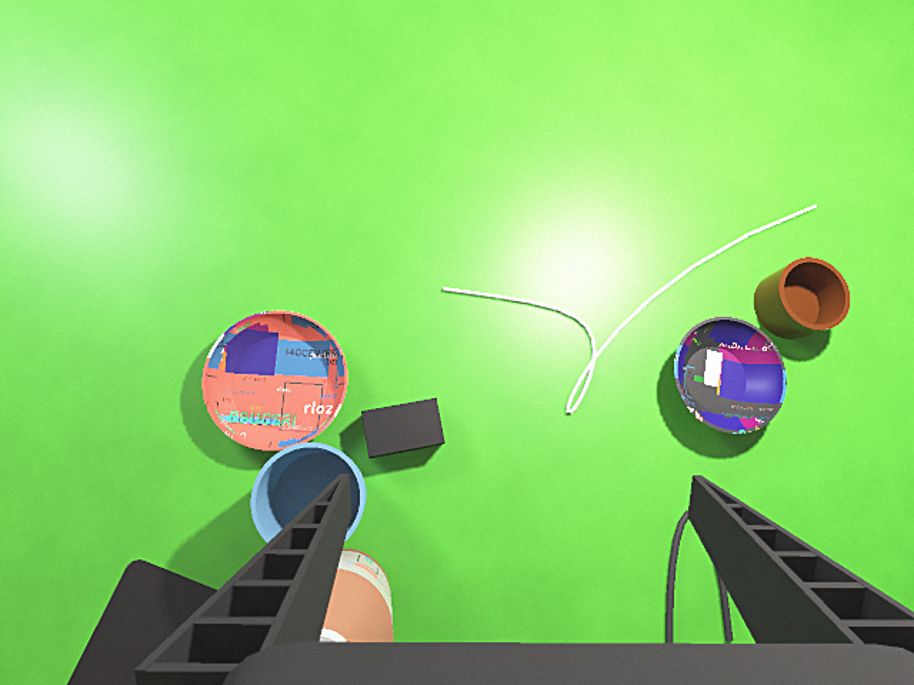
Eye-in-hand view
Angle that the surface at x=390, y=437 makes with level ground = 0 deg
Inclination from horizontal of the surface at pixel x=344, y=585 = 61 deg
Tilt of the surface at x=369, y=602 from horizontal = 61 deg
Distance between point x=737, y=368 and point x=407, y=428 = 10 inches
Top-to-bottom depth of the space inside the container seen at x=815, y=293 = 1 inch
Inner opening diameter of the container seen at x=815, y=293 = 2 inches
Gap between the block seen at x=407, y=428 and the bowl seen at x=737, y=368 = 7 inches
